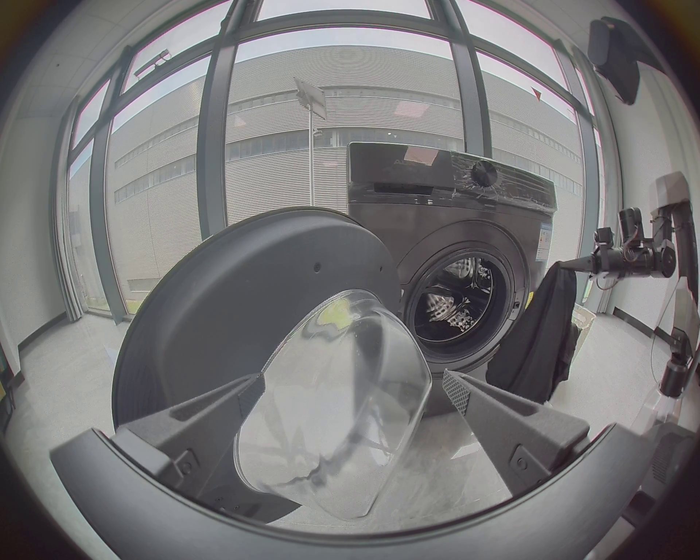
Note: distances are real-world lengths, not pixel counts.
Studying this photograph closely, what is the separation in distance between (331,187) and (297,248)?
92.1 centimetres

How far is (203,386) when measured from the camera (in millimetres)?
91

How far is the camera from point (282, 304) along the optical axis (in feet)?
0.443

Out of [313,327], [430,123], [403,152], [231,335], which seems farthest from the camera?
[430,123]

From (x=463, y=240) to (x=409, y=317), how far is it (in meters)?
0.221

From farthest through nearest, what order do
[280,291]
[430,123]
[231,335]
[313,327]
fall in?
[430,123] > [313,327] > [280,291] > [231,335]

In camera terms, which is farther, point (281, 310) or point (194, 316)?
point (281, 310)

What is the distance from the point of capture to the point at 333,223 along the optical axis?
0.561ft

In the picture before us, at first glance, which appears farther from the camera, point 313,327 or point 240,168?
point 240,168

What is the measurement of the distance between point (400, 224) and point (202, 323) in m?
0.361

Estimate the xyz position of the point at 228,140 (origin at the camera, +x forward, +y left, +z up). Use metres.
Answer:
(0.832, 0.708, 0.817)

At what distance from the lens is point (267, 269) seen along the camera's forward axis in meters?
0.121

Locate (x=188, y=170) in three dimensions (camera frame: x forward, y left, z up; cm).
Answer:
(77.0, 90.1, 61.5)

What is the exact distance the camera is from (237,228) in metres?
0.118

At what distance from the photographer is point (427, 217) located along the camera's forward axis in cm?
36.2

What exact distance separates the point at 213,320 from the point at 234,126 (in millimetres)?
1306

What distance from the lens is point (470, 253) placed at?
0.391 m

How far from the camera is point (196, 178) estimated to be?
76.4cm

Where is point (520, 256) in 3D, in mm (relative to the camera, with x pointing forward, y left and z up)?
(396, -454, 62)

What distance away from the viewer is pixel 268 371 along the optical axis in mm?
130

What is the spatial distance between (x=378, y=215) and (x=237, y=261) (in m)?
0.308

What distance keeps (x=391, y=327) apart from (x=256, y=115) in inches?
50.66
